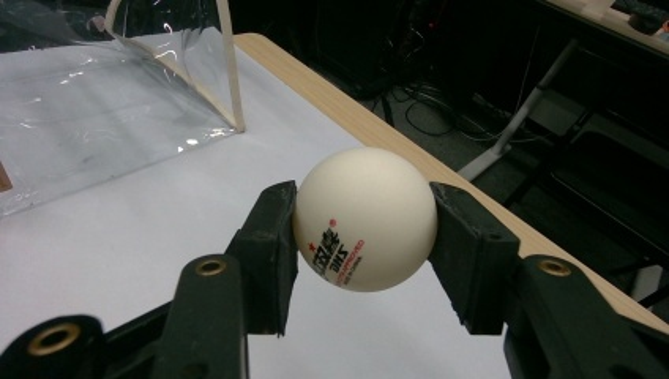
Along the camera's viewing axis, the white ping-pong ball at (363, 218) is 0.08 meters out.
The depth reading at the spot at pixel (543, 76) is 1.45 meters.
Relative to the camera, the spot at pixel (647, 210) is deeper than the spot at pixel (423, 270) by 0.54 meters.
